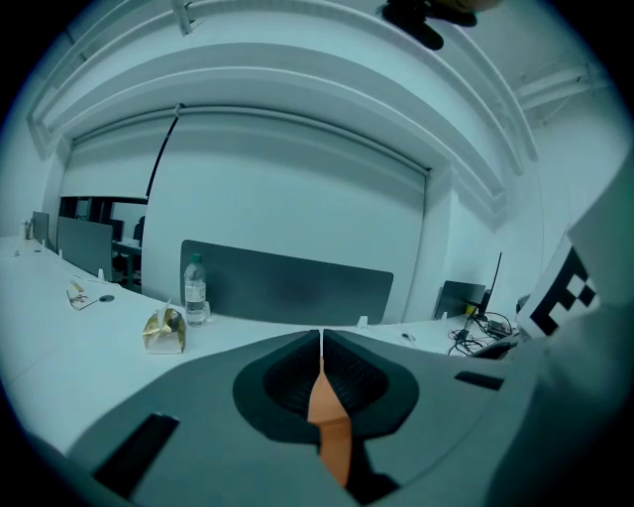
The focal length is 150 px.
> Is pixel <259, 303> nearer the camera than pixel <190, 336>, or is it the reverse?
Pixel <190, 336>
> Estimate depth: pixel <219, 307>.
0.47 m
> Pixel <436, 314> to pixel <202, 246>, how far?
1.22 m
